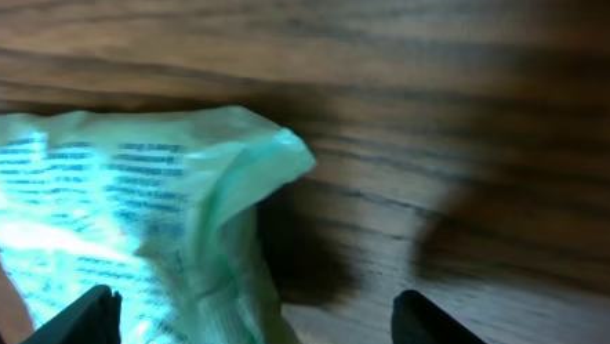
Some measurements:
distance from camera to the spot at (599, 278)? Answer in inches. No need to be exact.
The camera is 4 inches from the spot at (599, 278).

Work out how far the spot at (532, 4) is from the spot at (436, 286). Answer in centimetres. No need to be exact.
My estimate is 6 centimetres.

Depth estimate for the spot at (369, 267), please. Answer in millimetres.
110 millimetres or so.

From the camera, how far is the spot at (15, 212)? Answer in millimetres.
It's about 124 millimetres away.

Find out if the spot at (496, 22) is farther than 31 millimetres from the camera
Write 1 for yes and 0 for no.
1

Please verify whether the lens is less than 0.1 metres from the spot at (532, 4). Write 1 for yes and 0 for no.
1

